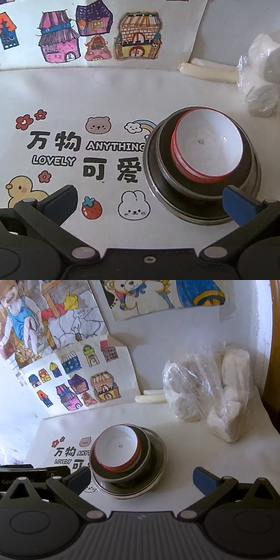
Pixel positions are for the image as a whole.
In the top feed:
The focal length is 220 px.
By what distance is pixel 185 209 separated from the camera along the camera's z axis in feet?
0.850

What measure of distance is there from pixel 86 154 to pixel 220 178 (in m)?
0.190

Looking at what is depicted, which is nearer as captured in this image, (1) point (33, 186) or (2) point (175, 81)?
(1) point (33, 186)

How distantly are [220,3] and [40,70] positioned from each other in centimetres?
36.2

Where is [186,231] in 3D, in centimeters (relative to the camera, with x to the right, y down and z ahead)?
(6.1, 12.1, 27.6)

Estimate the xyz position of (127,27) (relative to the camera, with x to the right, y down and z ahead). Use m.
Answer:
(-0.024, -0.195, 0.357)

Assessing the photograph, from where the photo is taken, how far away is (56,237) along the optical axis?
68mm

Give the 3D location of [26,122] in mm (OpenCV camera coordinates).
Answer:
(-193, -28, 346)

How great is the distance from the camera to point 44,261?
54 mm

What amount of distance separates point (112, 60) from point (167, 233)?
31.8 cm

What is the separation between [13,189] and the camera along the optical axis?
11.28 inches

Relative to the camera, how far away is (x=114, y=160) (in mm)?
325

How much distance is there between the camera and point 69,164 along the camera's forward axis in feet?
1.036

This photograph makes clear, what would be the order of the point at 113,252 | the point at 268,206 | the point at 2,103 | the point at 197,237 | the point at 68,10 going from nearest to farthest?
the point at 113,252 → the point at 268,206 → the point at 197,237 → the point at 68,10 → the point at 2,103

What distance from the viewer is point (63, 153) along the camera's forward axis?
32.3 centimetres

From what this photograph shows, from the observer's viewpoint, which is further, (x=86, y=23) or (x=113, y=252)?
(x=86, y=23)

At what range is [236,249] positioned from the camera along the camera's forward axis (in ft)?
0.197

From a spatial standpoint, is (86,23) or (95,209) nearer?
(95,209)

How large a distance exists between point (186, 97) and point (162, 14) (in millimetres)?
156

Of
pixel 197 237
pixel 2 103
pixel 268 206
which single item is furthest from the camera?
pixel 2 103

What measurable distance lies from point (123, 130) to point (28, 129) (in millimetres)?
160

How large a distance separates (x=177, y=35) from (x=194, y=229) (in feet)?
1.053

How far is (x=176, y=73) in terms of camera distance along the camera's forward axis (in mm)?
426
